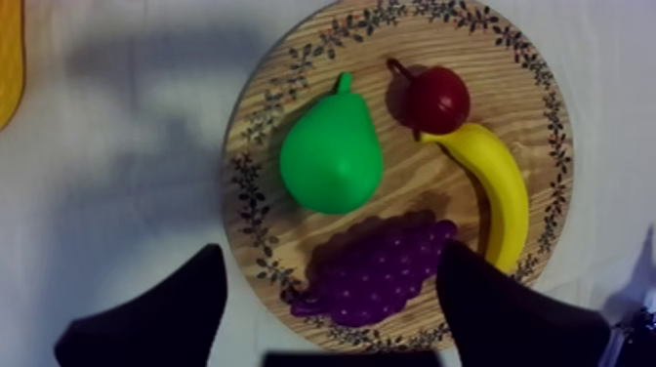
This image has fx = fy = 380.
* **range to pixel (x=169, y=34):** 25.3 cm
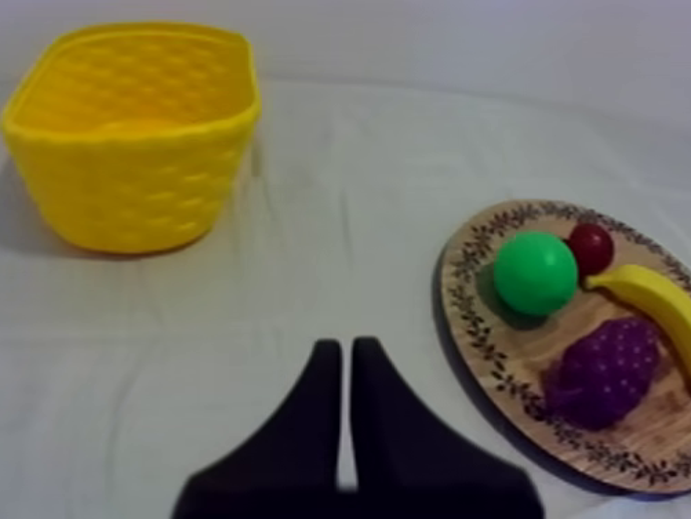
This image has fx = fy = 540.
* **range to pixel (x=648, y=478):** 29.7 cm
